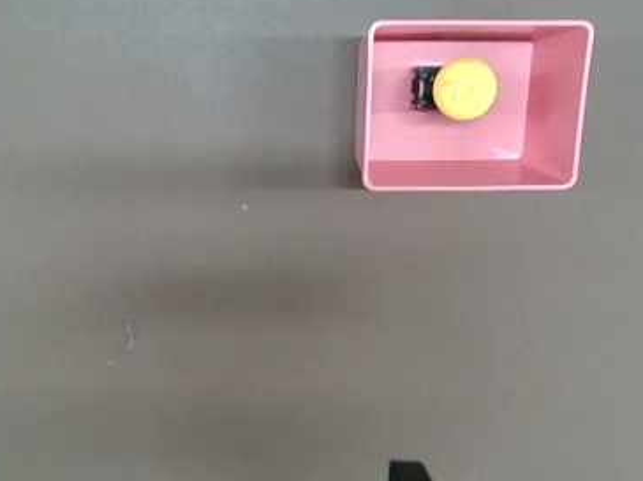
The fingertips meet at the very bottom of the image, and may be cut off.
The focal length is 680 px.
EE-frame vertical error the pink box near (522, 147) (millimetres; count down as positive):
-81
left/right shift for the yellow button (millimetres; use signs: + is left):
-156
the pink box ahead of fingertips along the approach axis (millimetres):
364
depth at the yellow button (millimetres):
423
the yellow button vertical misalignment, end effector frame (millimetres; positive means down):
-121
